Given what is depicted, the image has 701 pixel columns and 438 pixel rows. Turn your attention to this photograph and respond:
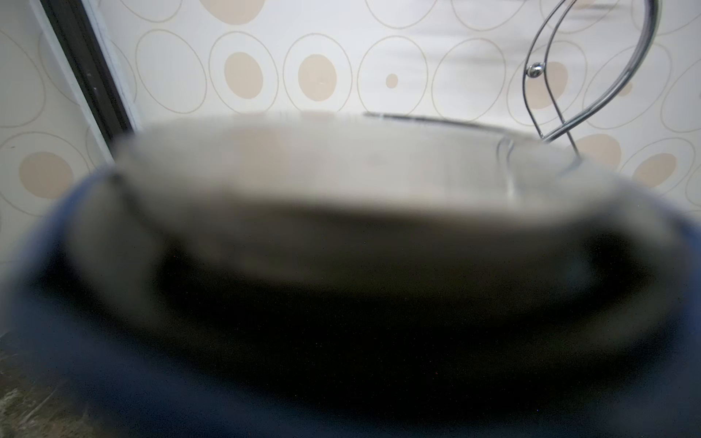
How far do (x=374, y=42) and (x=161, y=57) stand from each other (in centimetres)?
31.3

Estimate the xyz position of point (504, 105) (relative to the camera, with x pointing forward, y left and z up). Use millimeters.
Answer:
(370, -238, 161)

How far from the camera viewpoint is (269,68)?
0.362 m

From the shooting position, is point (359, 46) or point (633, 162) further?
point (633, 162)

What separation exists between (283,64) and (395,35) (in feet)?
0.534

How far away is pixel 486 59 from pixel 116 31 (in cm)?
52.6

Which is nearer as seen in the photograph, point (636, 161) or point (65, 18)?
point (65, 18)

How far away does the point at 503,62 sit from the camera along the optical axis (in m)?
0.344

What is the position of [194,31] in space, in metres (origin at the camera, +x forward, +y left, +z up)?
(0.343, 0.216, 0.246)

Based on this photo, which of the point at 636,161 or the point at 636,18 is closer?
the point at 636,18

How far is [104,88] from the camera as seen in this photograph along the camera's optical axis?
36.0cm

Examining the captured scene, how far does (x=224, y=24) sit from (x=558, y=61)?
46.5 centimetres

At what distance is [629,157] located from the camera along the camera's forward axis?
395 mm

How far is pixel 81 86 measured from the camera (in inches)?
13.81

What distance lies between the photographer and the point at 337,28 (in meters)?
0.335

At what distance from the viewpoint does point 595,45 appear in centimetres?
32.8

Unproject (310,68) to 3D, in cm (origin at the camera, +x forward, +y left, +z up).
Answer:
(35.9, 5.5, 20.7)

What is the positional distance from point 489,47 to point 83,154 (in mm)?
607

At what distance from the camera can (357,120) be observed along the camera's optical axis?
391 millimetres

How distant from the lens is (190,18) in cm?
33.6

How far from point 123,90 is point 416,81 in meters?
0.455
